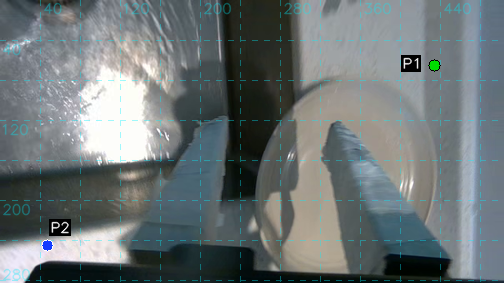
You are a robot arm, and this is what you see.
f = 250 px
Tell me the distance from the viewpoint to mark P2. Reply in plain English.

Somewhere near 183 millimetres.

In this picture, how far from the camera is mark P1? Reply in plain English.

About 277 millimetres from the camera.

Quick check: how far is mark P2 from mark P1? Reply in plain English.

Just about 399 millimetres.

